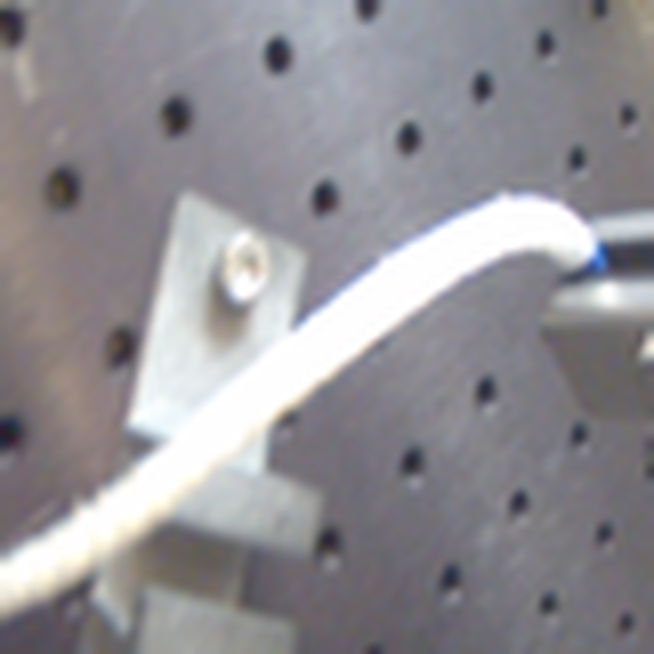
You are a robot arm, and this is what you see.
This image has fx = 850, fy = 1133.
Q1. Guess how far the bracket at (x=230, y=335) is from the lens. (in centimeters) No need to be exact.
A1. Somewhere near 16 centimeters.

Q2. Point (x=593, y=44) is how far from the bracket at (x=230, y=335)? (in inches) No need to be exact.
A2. approx 5 inches

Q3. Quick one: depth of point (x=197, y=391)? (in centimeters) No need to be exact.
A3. 16 centimeters, roughly.

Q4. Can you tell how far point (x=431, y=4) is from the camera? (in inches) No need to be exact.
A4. It's 7 inches away.

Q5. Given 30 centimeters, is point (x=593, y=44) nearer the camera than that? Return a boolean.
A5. true

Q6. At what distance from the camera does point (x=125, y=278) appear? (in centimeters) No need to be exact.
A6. It's roughly 15 centimeters from the lens.

